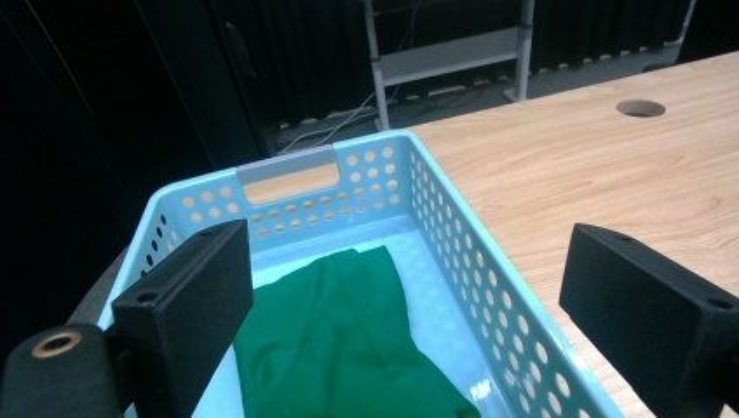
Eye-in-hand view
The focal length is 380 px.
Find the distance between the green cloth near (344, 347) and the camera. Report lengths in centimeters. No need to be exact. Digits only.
19
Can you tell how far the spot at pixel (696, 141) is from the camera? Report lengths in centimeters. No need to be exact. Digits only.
38
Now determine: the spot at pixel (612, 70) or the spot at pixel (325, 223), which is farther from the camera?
spot at pixel (612, 70)
